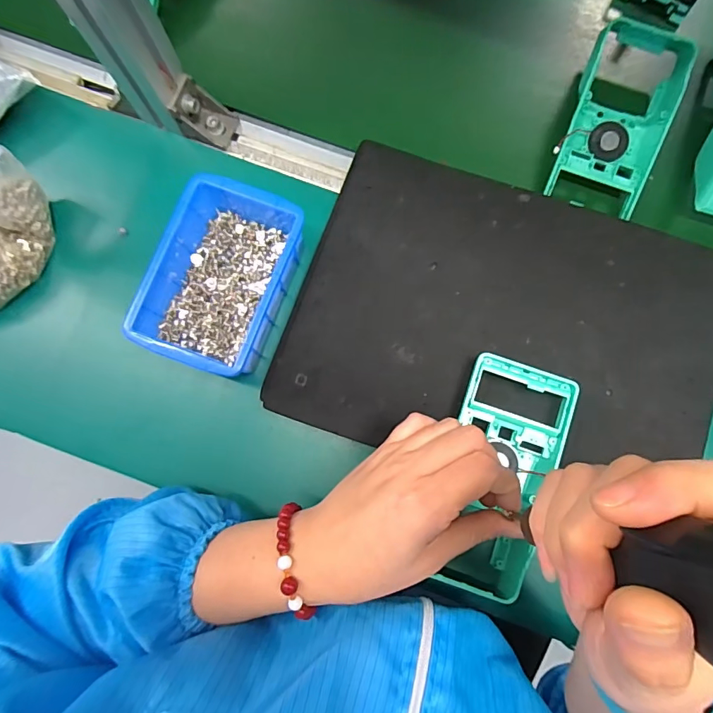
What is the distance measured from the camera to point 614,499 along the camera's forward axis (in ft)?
0.41

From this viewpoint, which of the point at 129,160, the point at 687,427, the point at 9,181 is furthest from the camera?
the point at 129,160

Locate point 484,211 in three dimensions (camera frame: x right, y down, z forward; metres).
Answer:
(0.110, -0.123, 0.372)

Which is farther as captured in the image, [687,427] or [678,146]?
[678,146]

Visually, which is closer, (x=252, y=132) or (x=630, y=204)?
(x=630, y=204)

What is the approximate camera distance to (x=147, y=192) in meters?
0.43

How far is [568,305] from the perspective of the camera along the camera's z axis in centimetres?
35.6

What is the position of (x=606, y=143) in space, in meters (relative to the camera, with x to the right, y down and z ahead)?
(0.228, -0.193, 0.394)

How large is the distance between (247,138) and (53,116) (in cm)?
17.9

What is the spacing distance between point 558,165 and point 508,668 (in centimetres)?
39.9

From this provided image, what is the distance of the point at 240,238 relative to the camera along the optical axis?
1.301ft

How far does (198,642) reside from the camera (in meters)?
0.25

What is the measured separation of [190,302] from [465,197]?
251mm

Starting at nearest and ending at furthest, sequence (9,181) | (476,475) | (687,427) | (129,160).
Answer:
(476,475) < (687,427) < (9,181) < (129,160)

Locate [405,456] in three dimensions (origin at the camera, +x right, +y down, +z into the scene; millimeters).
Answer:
(29, 58, 252)

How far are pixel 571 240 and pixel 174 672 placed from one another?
0.41 metres

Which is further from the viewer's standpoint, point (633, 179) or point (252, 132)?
point (252, 132)

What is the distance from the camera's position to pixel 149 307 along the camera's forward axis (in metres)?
0.36

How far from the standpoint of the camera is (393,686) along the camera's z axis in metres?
0.23

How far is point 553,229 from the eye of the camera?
0.37 meters

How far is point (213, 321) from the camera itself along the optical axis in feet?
1.25

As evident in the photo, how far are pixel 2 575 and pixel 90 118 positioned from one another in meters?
0.39

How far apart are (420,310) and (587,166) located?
8.22 inches
